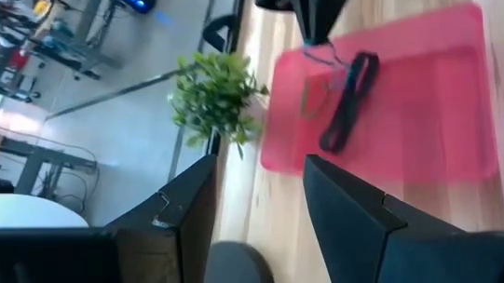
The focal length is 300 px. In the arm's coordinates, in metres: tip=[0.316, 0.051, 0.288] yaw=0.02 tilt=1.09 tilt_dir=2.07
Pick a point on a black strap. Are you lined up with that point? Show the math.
Black strap: pixel (334, 137)
Spot straight below the gripper: (446, 255)
Offset right in the image: about -0.085 m
Offset up in the image: about 0.157 m
Image right, in the arm's axes = (cos(yaw), sin(yaw)) = (cos(0.02), sin(0.02)) = (1.000, 0.020)
Image up, in the arm's axes = (-sin(yaw), cos(yaw)) = (-0.020, 1.000)
Move = offset right * image right + offset up * image up = -0.085 * (1.000, 0.020) + 0.157 * (-0.020, 1.000) = (-0.088, 0.155) m
Target = tip + move = (0.316, 0.051) + (-0.088, 0.155) = (0.228, 0.206) m
Length of the move = sqrt((-0.088)^2 + 0.155^2) = 0.178 m
Lined up (within 0.02 m)? 0.178 >= 0.02, so no
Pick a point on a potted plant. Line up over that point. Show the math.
Potted plant: pixel (216, 90)
Spot straight below the gripper: (446, 255)
Offset right in the image: about -0.193 m
Offset up in the image: about 0.220 m
Image right, in the arm's axes = (cos(yaw), sin(yaw)) = (cos(0.02), sin(0.02)) = (1.000, 0.020)
Image up, in the arm's axes = (-sin(yaw), cos(yaw)) = (-0.020, 1.000)
Move = offset right * image right + offset up * image up = -0.193 * (1.000, 0.020) + 0.220 * (-0.020, 1.000) = (-0.197, 0.216) m
Target = tip + move = (0.316, 0.051) + (-0.197, 0.216) = (0.119, 0.267) m
Length of the move = sqrt((-0.197)^2 + 0.216^2) = 0.292 m
Lined up before moving (within 0.02 m)? 0.292 >= 0.02, so no
